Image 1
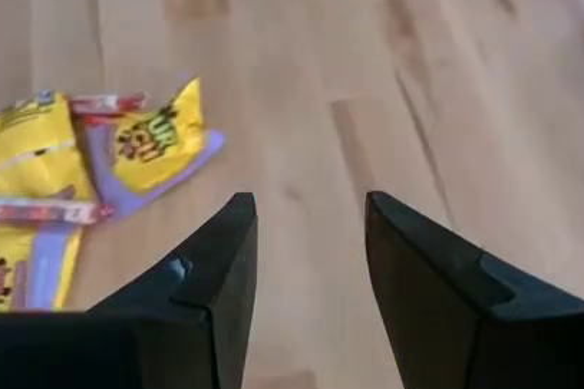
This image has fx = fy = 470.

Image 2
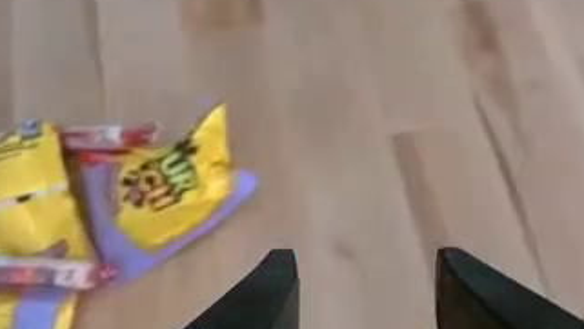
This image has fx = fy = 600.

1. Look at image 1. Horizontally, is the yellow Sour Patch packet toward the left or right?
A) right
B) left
B) left
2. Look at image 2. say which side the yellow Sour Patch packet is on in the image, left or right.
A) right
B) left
B) left
